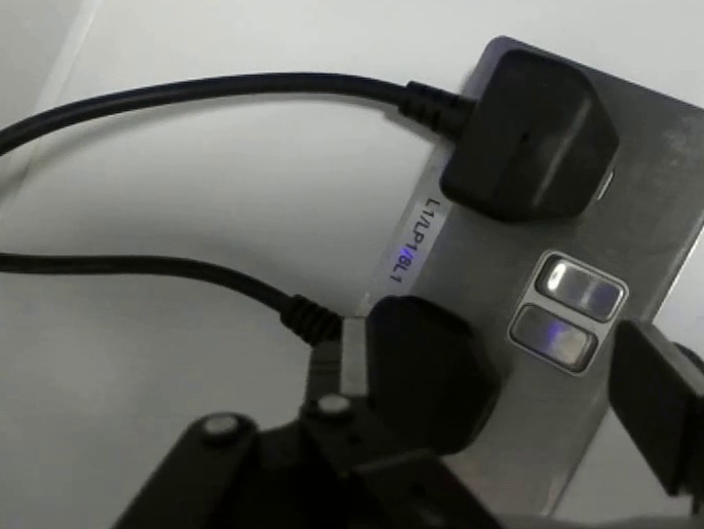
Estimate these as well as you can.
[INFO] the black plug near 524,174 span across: 4.4 centimeters
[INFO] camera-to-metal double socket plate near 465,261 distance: 23.2 centimeters
